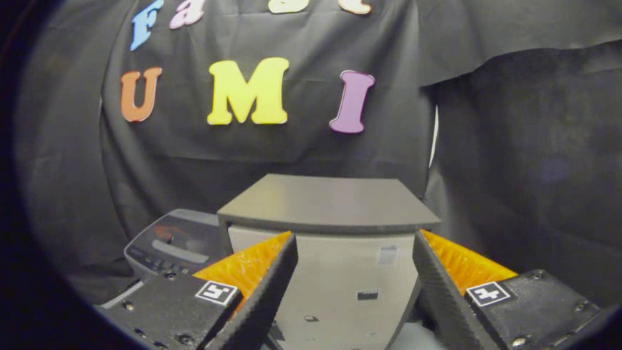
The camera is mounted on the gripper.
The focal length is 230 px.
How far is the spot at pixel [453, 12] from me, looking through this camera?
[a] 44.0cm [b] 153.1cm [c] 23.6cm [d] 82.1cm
[a]
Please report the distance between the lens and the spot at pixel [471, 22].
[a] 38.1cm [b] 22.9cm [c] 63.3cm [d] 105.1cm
[a]
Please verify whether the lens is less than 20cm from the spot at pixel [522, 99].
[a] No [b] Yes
[a]
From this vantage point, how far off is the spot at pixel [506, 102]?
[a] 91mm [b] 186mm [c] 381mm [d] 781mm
[c]
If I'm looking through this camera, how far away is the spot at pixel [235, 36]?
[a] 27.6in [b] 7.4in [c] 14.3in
[a]
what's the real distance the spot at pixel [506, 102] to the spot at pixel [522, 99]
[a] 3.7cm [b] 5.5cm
[b]
